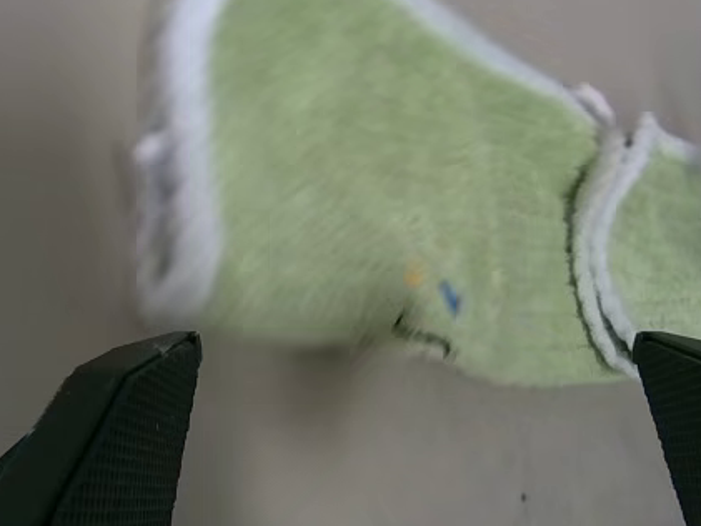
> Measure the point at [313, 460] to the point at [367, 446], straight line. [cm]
About 1.9 cm, straight-line.
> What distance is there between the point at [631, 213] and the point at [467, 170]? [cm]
About 11.3 cm apart.
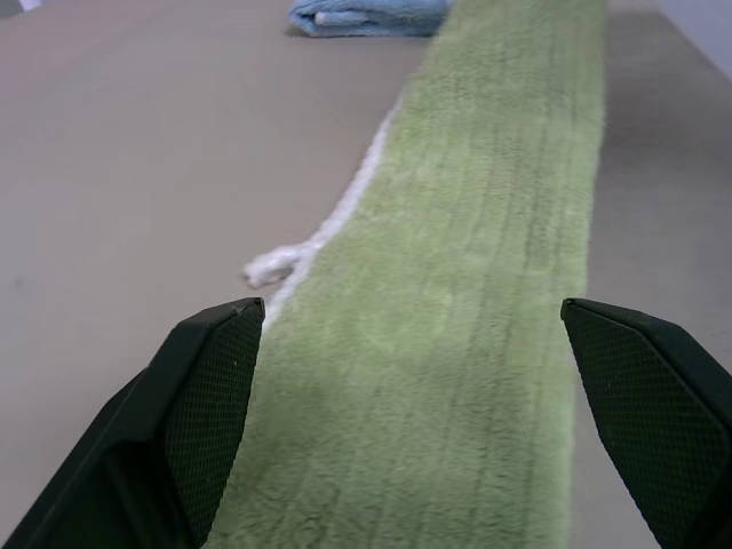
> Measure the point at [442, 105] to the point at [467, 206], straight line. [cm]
About 7.6 cm, straight-line.
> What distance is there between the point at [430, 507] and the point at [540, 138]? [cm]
About 19.0 cm apart.
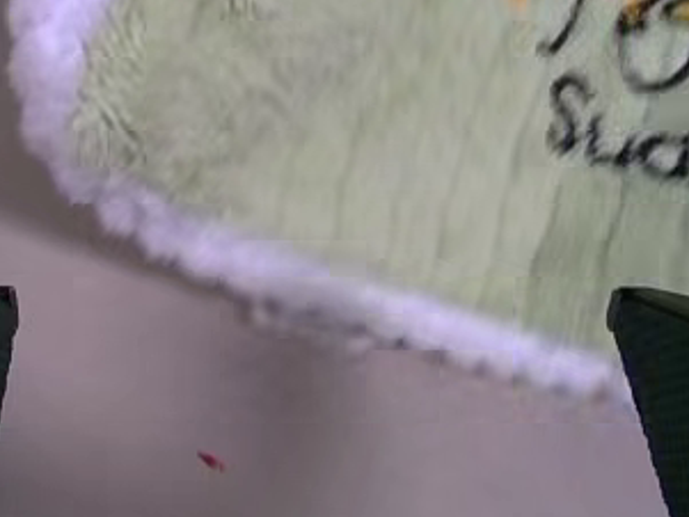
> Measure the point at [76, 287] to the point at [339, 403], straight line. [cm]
About 4.5 cm, straight-line.
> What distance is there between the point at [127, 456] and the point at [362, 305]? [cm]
About 4.7 cm apart.
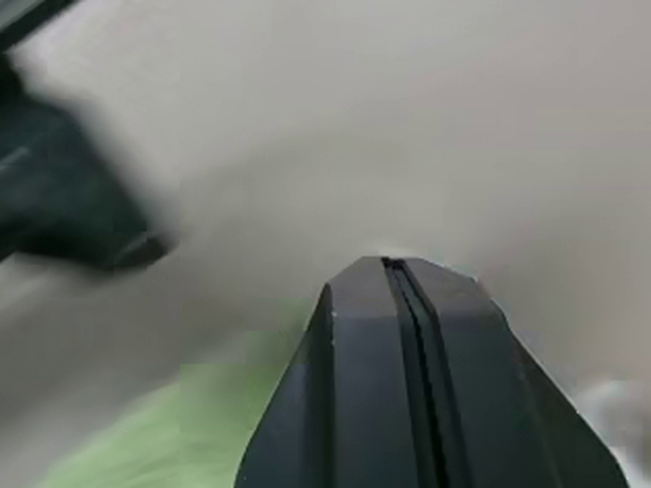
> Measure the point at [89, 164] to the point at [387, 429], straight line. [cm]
About 13.1 cm, straight-line.
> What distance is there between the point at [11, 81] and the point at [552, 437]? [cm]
About 15.9 cm apart.
